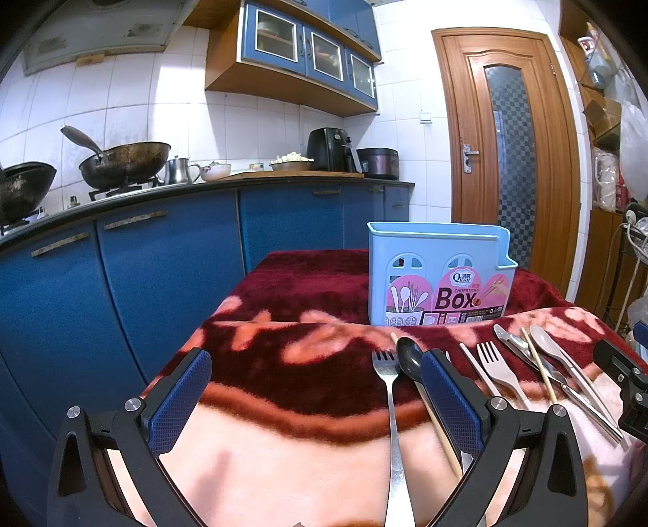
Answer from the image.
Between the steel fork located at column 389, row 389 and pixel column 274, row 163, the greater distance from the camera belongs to pixel column 274, row 163.
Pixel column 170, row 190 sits 18.5 inches from the camera.
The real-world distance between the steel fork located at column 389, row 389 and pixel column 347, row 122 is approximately 74.6 inches.
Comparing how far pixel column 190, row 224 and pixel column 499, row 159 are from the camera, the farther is pixel column 499, row 159.
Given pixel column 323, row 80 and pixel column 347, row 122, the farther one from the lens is pixel column 347, row 122.
